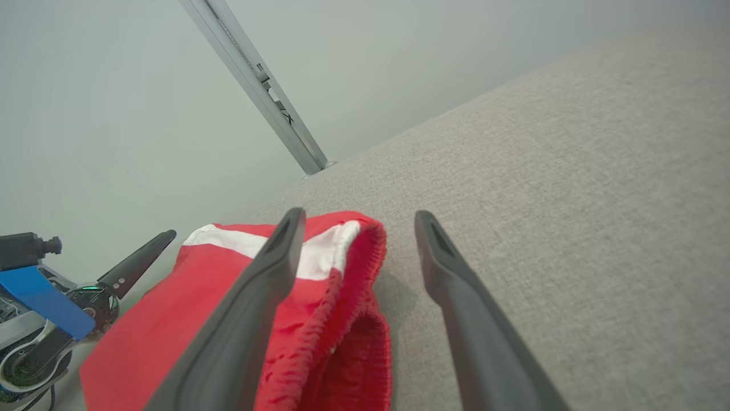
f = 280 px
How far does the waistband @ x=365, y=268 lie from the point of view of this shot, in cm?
14.6 cm or so.
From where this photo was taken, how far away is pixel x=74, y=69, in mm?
About 548 mm from the camera.
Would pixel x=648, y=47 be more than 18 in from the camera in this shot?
no
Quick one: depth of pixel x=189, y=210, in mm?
Its depth is about 747 mm.
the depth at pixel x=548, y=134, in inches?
Maybe 8.2 in.
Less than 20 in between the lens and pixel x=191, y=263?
yes
